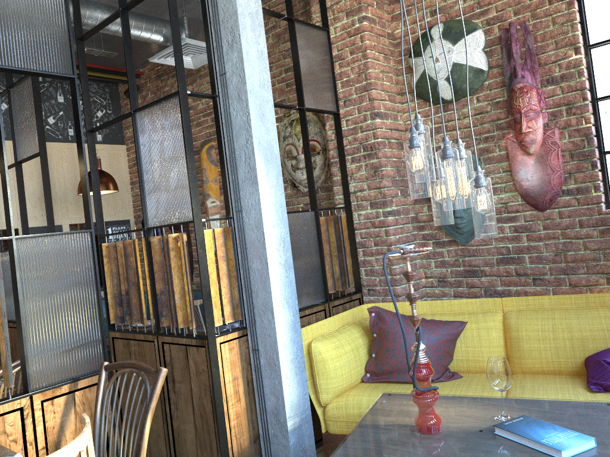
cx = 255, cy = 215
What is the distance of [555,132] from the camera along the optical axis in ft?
9.99

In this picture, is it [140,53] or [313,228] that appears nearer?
[313,228]

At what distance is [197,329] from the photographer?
139 inches

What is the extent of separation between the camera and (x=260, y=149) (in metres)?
2.71

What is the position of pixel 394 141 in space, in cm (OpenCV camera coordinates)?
(96, -50, 360)

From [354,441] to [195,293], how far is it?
333 cm

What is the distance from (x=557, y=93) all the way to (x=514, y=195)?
25.2 inches

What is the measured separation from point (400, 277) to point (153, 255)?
163 cm

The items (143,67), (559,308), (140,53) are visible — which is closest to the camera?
(559,308)

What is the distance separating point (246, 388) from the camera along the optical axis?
9.12ft

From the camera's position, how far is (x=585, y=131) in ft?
9.77

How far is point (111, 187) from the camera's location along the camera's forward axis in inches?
185

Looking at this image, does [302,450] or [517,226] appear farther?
[517,226]

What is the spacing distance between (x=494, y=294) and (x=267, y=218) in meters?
1.70

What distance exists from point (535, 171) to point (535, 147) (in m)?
0.15

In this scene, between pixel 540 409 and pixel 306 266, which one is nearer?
pixel 540 409

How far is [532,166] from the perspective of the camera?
10.3ft

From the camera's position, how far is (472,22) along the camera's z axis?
3.29 meters

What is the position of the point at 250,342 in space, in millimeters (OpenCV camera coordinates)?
(-23, 677, 2786)

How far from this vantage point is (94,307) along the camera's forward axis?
2.22 metres

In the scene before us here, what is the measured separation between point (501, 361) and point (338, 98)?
221 centimetres

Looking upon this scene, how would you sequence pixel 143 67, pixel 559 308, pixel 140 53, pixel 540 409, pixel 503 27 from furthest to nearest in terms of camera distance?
pixel 143 67, pixel 140 53, pixel 503 27, pixel 559 308, pixel 540 409

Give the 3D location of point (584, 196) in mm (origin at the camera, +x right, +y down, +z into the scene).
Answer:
(1882, -105, 3005)
